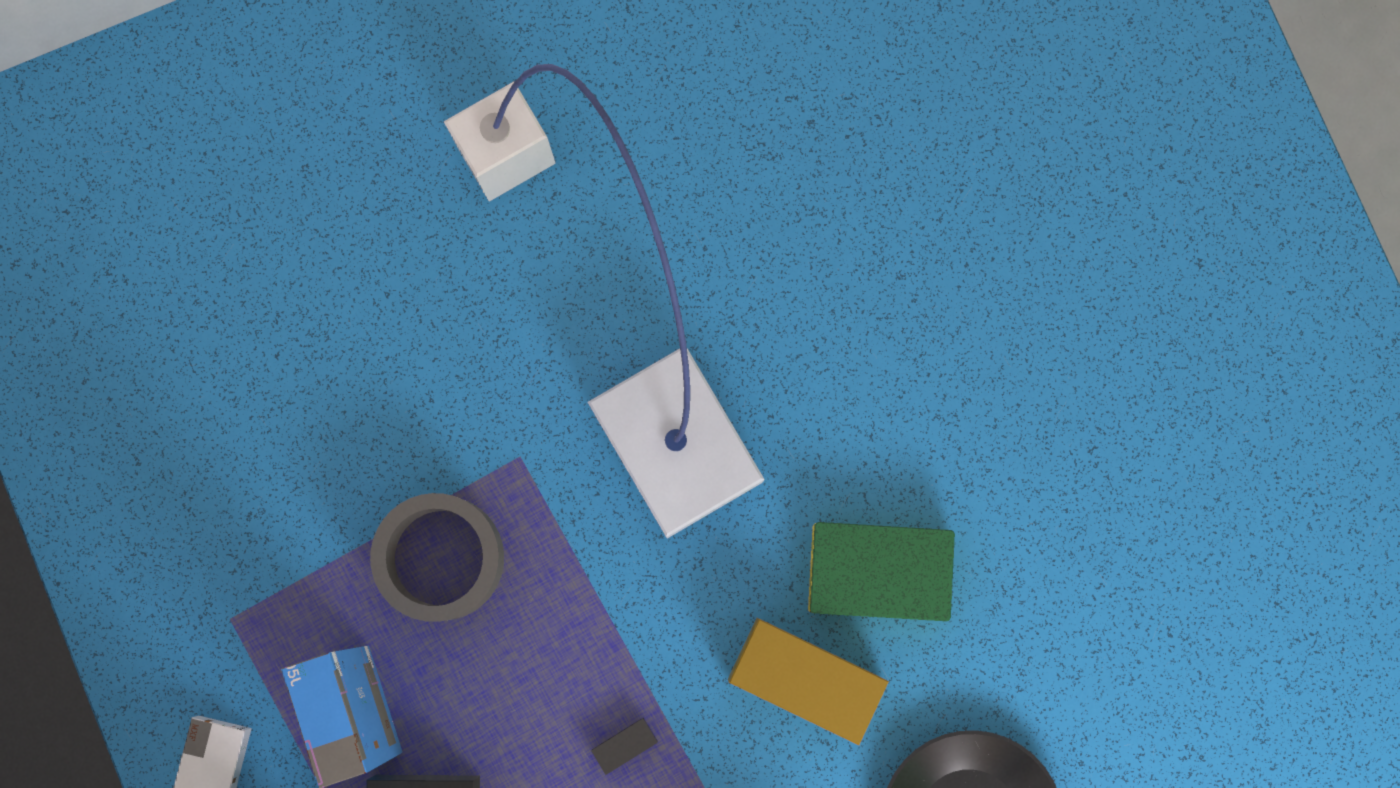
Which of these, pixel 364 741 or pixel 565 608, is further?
pixel 565 608

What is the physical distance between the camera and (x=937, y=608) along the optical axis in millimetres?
1564

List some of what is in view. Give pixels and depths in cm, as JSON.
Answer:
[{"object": "sponge", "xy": [881, 571], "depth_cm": 156.7}, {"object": "block", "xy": [624, 746], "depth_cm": 156.7}]

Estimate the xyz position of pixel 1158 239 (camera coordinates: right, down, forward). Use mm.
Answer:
(376, -127, 1627)

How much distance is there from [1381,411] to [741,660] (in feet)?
1.842

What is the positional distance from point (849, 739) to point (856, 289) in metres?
0.364

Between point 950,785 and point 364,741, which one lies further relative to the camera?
point 950,785

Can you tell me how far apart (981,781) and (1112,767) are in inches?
4.17

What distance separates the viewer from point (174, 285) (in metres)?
1.620

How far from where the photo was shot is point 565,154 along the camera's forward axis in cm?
163.2

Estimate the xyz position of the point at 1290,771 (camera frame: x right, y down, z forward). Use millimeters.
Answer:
(472, 301, 1585)

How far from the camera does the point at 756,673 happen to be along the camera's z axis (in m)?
1.535

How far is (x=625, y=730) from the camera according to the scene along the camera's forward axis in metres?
1.568

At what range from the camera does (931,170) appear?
5.353ft

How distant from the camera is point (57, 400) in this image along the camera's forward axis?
1610 mm

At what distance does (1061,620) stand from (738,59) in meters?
0.528

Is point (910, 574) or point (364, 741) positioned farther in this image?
point (910, 574)

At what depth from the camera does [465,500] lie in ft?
5.259
